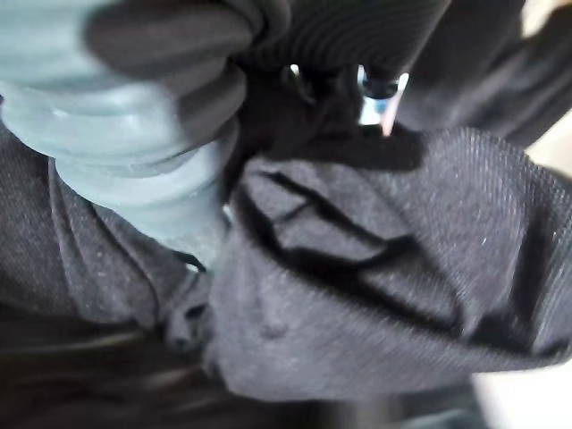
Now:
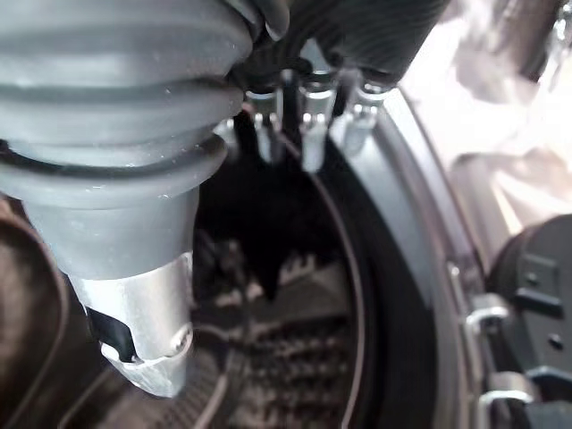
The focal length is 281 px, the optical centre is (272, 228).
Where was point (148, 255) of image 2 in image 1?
moved
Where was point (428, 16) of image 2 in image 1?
on the gripper
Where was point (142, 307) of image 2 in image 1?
moved
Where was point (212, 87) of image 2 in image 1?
on the gripper
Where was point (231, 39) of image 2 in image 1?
on the gripper
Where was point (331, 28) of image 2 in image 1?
on the gripper
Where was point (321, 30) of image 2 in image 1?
on the gripper
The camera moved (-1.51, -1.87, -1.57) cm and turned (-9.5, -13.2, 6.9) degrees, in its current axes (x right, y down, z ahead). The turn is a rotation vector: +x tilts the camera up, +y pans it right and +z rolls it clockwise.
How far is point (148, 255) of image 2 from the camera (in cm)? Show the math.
In image 1: it moved, so can't triangulate
Depth by eye ≈ 6.5 cm
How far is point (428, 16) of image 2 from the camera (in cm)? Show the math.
In image 1: it moves with the camera, so can't triangulate
Depth by eye ≈ 6.8 cm
